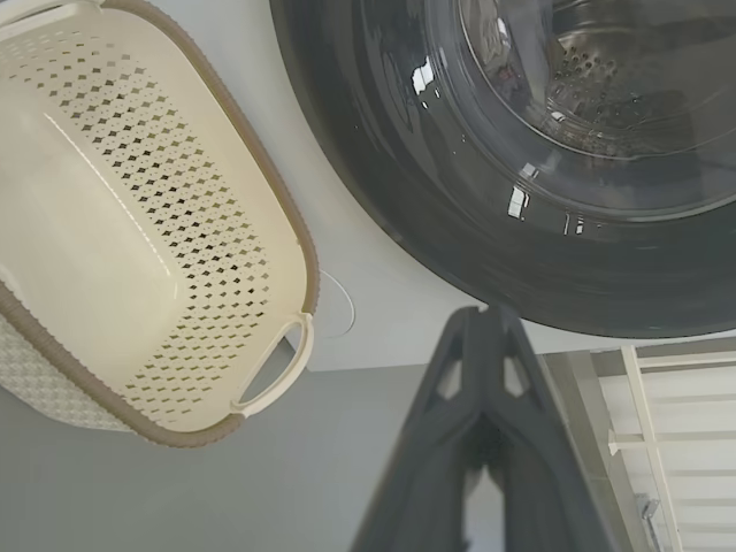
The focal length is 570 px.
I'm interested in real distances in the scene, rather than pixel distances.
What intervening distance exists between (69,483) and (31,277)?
0.506 ft

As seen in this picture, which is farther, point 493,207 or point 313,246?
point 313,246

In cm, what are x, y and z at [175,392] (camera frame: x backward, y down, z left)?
(-48.9, 8.9, 14.4)

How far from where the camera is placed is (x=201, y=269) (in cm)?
57.2

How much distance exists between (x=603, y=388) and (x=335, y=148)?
5.023 feet

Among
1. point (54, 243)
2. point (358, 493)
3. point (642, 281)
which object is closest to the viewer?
point (642, 281)

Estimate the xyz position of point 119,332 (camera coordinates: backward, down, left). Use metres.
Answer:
(-0.537, 0.047, 0.204)

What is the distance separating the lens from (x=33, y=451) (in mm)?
462

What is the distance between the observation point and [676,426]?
1624mm

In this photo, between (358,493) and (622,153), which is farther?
(358,493)

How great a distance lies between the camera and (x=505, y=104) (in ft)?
1.343

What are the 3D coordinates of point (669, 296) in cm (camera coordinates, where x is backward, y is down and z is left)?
(-38.4, 1.8, -22.0)

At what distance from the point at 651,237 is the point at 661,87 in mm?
107

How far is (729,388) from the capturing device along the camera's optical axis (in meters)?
1.469

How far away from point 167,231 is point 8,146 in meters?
0.136

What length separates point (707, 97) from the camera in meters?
0.337

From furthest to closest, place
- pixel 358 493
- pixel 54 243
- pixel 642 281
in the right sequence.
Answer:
1. pixel 358 493
2. pixel 54 243
3. pixel 642 281

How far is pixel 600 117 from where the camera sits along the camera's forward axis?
38.4cm

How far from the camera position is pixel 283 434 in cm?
66.0

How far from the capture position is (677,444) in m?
1.660

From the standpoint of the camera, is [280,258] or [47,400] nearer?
[47,400]

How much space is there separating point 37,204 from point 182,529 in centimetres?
29.4

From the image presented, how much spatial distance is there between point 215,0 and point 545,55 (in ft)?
0.804
